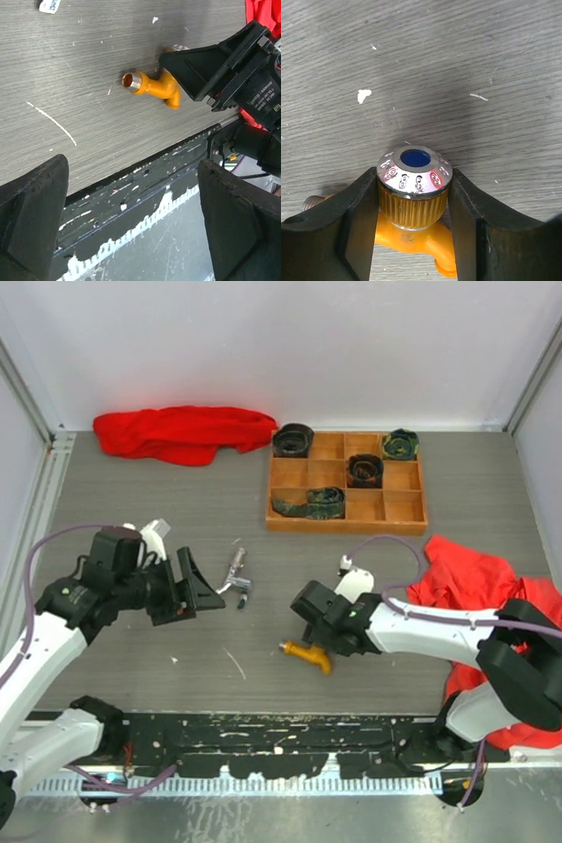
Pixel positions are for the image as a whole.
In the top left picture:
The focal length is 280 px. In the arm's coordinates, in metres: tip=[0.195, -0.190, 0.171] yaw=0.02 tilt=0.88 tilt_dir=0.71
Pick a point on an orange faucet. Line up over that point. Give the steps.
Orange faucet: at (156, 87)
Going straight down, the gripper lands at: (17, 106)
Error right in the image ≈ 0.162 m
Error up in the image ≈ -0.001 m
Image right, in the arm's axes = (cos(yaw), sin(yaw)) = (cos(0.02), sin(0.02)) = (1.000, 0.020)
Image up, in the arm's axes = (-sin(yaw), cos(yaw)) = (-0.020, 1.000)
Move = error right × image right + error up × image up = 0.162 × (1.000, 0.020) + (-0.001) × (-0.020, 1.000) = (0.162, 0.002) m
Goal = tip + move = (0.195, -0.190) + (0.162, 0.002) = (0.357, -0.188) m
Length of the move = √(0.162² + 0.002²) = 0.162 m
Already lined up (within 0.02 m)? 0.162 ≥ 0.02, so no
